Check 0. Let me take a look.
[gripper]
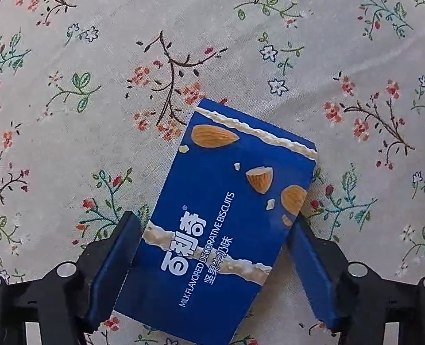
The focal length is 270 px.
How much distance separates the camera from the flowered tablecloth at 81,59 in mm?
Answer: 127 mm.
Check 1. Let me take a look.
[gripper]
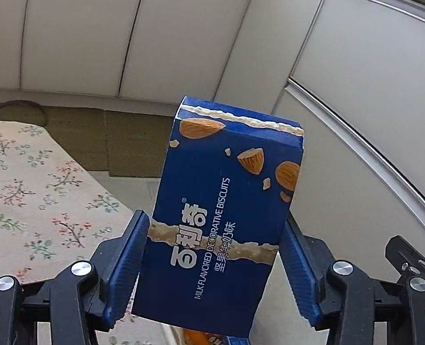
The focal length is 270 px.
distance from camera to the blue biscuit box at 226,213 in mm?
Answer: 109 mm.
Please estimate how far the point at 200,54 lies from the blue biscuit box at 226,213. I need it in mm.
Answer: 1006 mm.
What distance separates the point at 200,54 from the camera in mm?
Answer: 995 mm.
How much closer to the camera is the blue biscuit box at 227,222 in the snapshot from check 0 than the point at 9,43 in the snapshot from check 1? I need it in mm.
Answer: 573 mm.
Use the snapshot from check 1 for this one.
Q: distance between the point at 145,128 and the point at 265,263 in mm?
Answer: 1004 mm.
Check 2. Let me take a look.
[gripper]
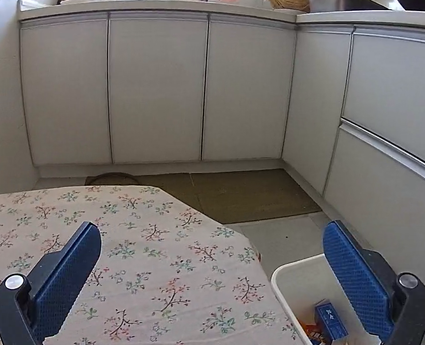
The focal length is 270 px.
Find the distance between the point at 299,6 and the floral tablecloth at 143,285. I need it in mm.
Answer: 1244 mm.
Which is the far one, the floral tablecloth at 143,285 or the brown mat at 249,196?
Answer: The brown mat.
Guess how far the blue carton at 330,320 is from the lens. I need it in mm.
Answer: 489 mm.
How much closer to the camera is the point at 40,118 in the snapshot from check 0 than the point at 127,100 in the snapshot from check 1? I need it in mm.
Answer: 915 mm.
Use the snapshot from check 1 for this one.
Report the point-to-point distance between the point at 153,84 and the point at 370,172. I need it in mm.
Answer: 838 mm.
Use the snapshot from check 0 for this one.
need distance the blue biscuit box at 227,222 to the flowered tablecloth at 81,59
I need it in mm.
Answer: 113 mm.
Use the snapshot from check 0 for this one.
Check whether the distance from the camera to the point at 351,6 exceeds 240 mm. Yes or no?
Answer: No.
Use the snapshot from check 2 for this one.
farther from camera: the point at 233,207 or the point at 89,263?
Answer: The point at 233,207.
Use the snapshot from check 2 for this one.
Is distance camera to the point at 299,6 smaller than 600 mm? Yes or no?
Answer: No.
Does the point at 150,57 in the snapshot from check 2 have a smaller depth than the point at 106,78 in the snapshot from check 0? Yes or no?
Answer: No.
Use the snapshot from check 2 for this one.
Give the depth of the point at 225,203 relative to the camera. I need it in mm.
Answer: 1110 mm.
